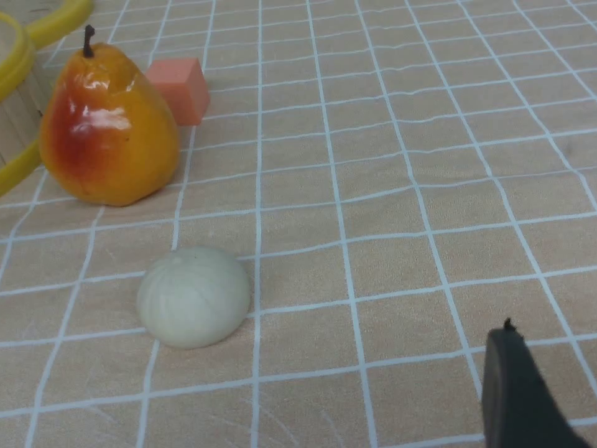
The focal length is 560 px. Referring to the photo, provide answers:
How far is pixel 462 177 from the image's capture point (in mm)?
342

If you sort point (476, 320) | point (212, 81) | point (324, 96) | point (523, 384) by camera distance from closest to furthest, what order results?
point (523, 384) < point (476, 320) < point (324, 96) < point (212, 81)

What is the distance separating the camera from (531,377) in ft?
0.295

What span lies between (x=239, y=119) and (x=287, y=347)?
21.6 cm

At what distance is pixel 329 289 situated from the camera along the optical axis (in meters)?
0.289

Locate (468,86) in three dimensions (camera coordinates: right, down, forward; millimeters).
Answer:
(129, -105, 423)

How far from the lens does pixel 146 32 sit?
573 mm

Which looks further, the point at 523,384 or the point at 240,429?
the point at 240,429

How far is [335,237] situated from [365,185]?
4.9cm

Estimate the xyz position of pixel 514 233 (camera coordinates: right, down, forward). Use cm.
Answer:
(11.8, 0.5, 30.0)

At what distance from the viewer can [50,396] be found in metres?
0.264

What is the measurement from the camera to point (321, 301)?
0.283 m

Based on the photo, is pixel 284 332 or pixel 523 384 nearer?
pixel 523 384

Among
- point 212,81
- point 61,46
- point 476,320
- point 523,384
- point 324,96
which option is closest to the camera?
point 523,384

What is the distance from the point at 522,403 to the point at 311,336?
18.8cm

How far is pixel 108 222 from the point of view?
1.165ft

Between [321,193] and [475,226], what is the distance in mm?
95

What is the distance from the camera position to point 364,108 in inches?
16.48

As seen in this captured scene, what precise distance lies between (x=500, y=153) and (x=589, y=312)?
0.436 feet

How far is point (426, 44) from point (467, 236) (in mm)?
241

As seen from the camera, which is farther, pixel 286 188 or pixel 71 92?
pixel 286 188

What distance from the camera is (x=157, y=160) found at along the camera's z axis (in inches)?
13.58

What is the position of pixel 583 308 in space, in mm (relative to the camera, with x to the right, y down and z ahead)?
(135, 40, 258)
